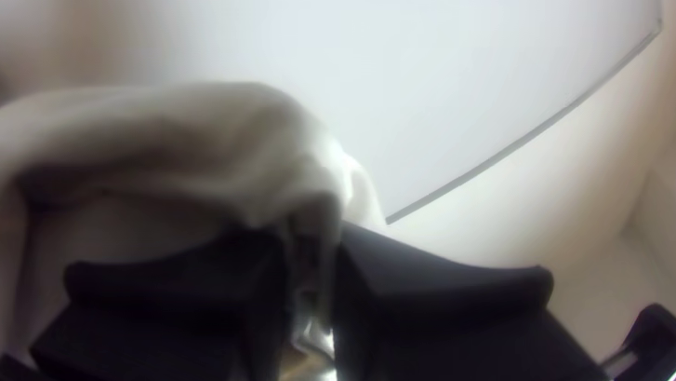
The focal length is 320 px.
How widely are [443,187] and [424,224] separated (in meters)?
0.097

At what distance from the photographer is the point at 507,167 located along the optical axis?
58.6 centimetres

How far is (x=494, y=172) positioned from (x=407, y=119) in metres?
0.249

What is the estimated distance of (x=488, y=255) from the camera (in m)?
0.780

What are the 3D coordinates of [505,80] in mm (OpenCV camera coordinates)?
(282, -170, 456)

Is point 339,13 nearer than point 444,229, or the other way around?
point 339,13

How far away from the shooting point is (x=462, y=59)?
0.420m

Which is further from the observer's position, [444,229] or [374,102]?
[444,229]

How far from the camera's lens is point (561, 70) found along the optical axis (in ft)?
1.512

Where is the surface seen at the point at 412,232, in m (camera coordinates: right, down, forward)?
(0.153, 0.089, 0.647)

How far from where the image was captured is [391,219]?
0.611m

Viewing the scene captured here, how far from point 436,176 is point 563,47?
1.145ft

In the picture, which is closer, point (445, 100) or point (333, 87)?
point (333, 87)

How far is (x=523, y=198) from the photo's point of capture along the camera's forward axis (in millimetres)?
665

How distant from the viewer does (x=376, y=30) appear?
0.373 meters

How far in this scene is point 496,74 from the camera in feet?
1.460

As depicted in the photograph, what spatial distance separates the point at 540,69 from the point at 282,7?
44.7 cm
